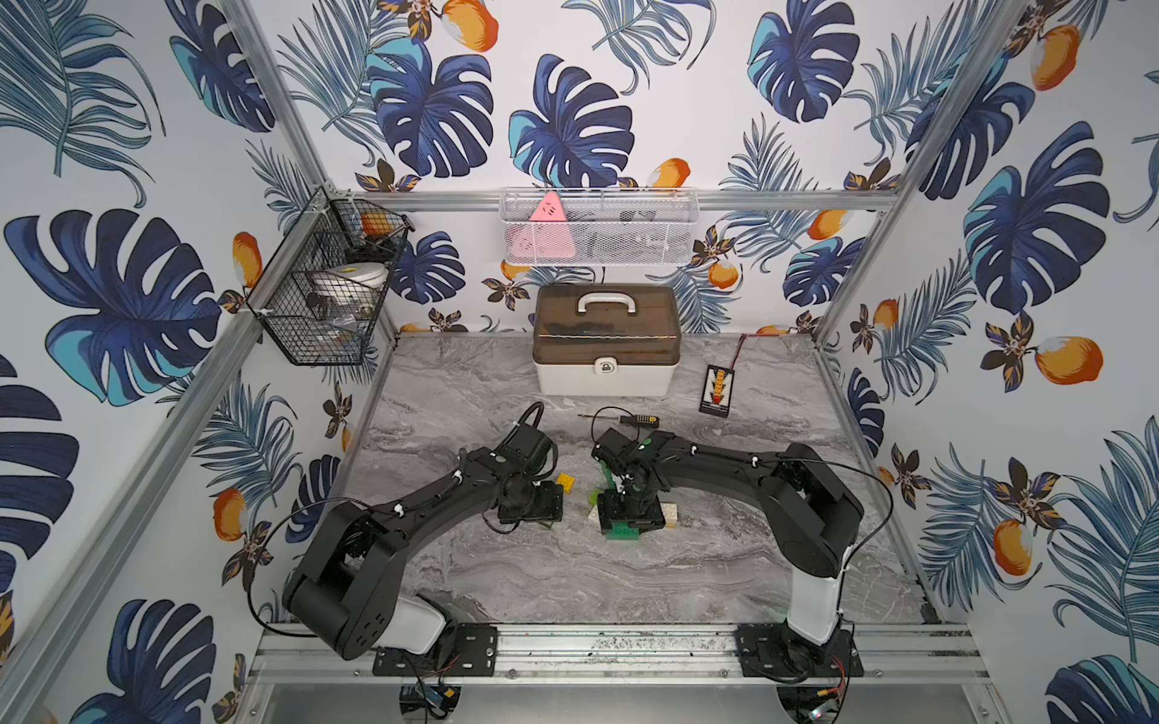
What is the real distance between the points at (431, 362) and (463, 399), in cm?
16.0
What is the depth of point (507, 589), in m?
0.83
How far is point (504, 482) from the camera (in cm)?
62.6
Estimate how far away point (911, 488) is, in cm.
92.9
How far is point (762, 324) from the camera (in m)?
1.25
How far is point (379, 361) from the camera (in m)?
1.23
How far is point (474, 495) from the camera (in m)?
0.57
